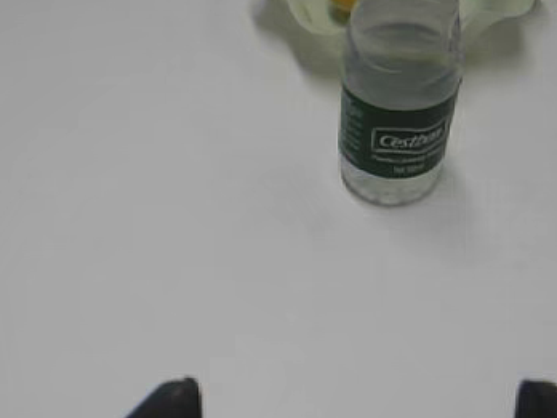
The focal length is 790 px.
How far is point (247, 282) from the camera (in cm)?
41.5
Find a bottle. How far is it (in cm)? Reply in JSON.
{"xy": [404, 58], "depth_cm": 37.6}
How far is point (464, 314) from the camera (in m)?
0.408
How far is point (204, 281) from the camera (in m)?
0.415
